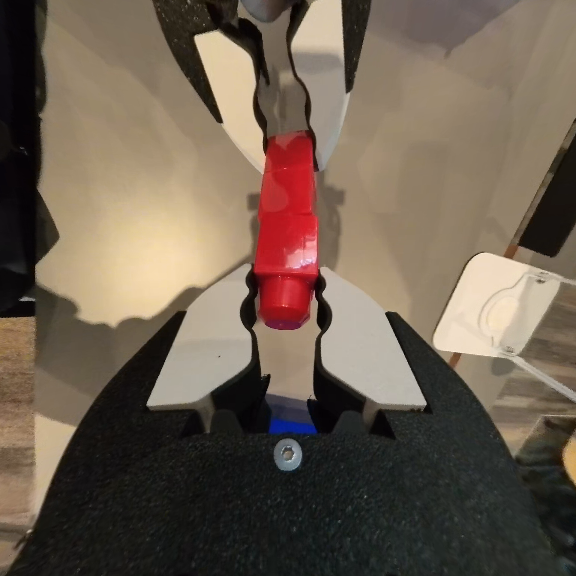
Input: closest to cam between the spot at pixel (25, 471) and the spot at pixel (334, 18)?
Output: The spot at pixel (334, 18)
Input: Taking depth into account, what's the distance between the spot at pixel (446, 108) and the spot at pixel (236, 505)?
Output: About 39.1 cm
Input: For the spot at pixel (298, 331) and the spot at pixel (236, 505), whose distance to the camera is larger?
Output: The spot at pixel (298, 331)
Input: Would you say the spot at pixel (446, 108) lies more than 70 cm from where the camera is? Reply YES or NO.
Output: NO
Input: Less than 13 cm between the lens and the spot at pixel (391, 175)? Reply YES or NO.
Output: NO
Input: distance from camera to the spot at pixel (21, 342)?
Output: About 86.8 cm
